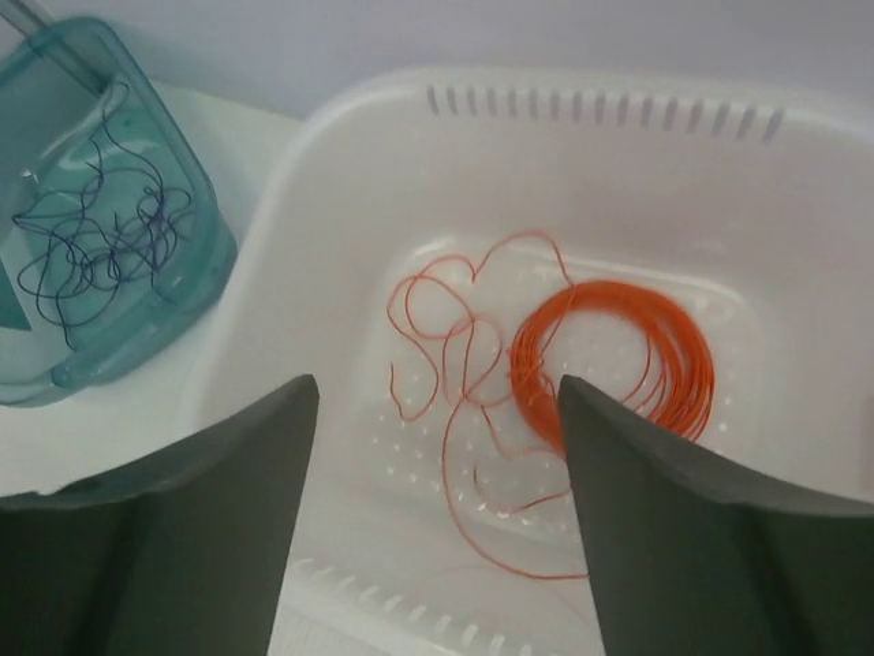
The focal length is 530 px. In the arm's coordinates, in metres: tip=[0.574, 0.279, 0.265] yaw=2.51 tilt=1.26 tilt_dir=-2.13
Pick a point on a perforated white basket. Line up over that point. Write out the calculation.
Perforated white basket: at (724, 197)
Spot straight below the gripper: (517, 482)
Gap right in the picture ≈ 0.136 m
Gap up in the picture ≈ 0.146 m
Picture right, in the arm's axes = (cos(yaw), sin(yaw)) = (cos(2.51), sin(2.51)) = (-0.807, 0.590)
Picture up, in the arm's axes = (-sin(yaw), cos(yaw)) = (-0.590, -0.807)
Move = gap right * picture right + gap up * picture up = 0.136 * (-0.807, 0.590) + 0.146 * (-0.590, -0.807) = (-0.196, -0.038) m
Target = tip + move = (0.574, 0.279) + (-0.196, -0.038) = (0.378, 0.241) m
Length of the move = sqrt((-0.196)^2 + (-0.038)^2) = 0.200 m
Lined up to begin with (within 0.02 m)? 0.200 >= 0.02, so no
